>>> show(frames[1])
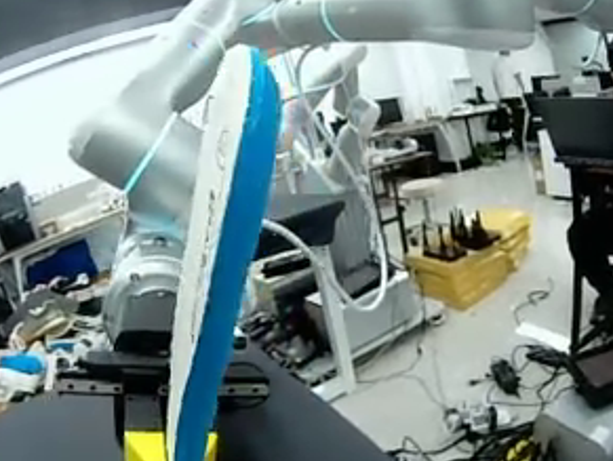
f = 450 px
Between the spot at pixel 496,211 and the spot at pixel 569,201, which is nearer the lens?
spot at pixel 496,211
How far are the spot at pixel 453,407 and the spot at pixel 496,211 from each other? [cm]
162
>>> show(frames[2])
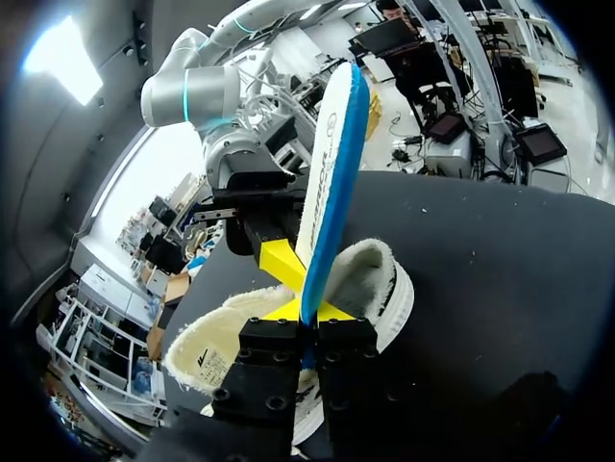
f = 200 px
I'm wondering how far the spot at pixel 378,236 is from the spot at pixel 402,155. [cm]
148
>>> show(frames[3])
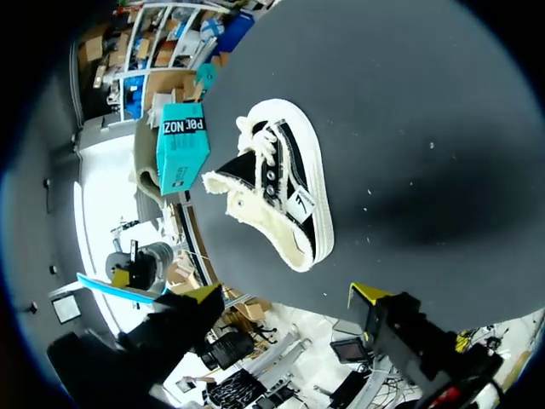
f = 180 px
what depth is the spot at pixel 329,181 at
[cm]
24
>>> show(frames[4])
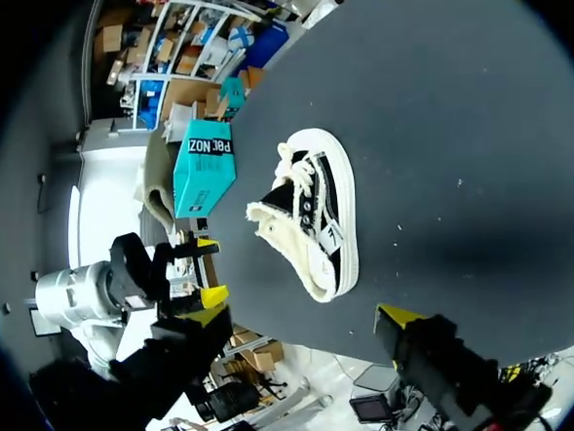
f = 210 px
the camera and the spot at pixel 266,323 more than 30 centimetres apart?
Yes
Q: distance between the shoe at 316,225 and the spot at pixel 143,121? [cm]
398
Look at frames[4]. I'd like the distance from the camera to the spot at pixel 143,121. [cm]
270
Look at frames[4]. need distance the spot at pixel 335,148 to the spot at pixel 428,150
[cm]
13
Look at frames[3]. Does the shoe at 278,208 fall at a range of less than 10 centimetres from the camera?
No
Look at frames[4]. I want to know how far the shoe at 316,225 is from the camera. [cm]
24
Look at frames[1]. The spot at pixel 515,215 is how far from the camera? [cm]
258
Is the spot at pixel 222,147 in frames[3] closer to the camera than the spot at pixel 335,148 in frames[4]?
No
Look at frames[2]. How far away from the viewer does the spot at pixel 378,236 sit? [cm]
22
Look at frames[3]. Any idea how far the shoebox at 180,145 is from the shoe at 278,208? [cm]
43
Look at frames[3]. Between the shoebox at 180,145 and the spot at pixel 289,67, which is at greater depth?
shoebox at 180,145
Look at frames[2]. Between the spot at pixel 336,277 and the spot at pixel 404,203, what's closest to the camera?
spot at pixel 336,277
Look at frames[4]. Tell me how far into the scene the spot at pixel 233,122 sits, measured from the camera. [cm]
62
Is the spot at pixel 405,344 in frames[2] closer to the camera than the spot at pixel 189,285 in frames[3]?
Yes
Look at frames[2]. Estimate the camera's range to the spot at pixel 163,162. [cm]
343
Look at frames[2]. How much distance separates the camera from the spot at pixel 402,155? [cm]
142
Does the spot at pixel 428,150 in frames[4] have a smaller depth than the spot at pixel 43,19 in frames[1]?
Yes
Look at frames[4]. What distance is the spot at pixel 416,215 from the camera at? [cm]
21
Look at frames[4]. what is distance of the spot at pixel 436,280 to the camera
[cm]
18
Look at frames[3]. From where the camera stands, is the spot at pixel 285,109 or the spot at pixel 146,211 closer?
spot at pixel 285,109
